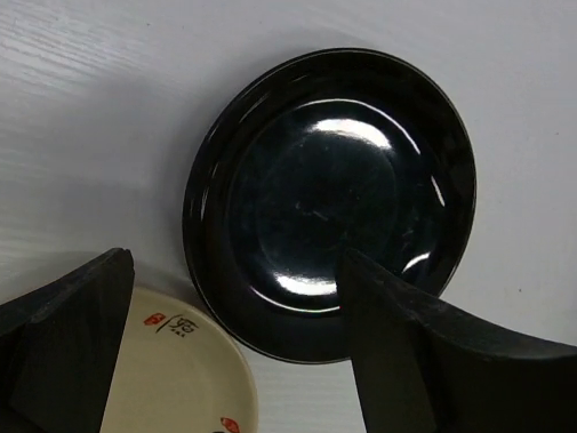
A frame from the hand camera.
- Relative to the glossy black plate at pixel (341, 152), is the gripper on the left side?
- yes
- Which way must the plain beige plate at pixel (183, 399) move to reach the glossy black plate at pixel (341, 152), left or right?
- right
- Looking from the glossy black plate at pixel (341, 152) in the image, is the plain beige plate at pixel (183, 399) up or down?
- down
